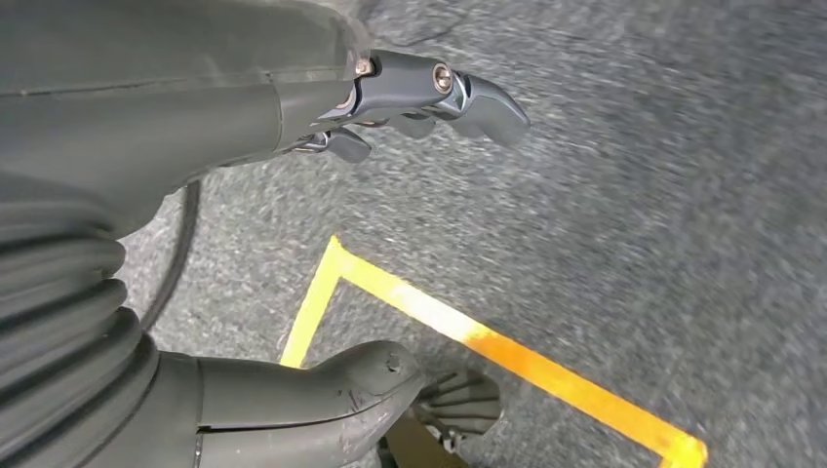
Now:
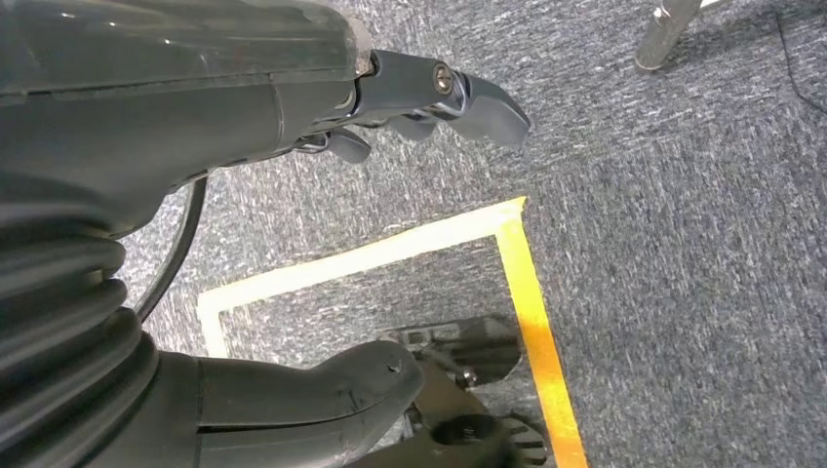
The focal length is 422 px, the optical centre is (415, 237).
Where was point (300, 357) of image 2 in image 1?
hidden
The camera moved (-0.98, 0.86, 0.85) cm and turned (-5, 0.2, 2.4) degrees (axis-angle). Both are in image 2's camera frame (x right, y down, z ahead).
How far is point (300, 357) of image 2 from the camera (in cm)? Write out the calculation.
Match in image 1: hidden, so can't triangulate
Depth by eye ≈ 44.7 cm
